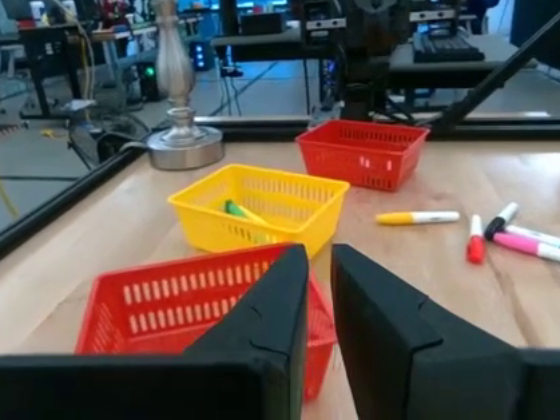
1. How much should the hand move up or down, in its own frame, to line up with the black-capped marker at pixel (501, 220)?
13.1 cm down
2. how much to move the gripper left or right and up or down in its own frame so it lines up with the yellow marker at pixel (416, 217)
14.5 cm to the right, 13.9 cm down
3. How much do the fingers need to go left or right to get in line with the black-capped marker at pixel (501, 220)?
22.6 cm to the right
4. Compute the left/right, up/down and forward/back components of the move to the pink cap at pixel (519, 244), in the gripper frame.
22.4 cm to the right, 13.8 cm down, 27.0 cm forward
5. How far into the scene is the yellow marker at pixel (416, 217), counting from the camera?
47.0 cm
